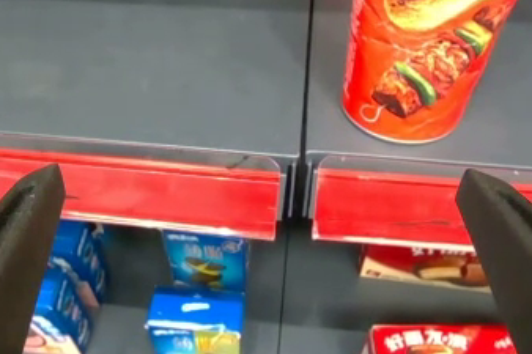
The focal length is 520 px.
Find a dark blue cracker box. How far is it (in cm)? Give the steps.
Position in the image: (195, 315)
Opposite edges: (146, 328), (240, 334)
Apparent size = √((240 - 146)² + (334 - 328)²) = 94 px
Real size ≈ 9.2 cm
Distance from the camera = focal length · real size / apparent size = 520 · 9.2 / 94 = 50.9 cm
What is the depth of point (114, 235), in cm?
67.7
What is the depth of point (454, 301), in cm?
60.7
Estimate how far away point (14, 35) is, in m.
0.346
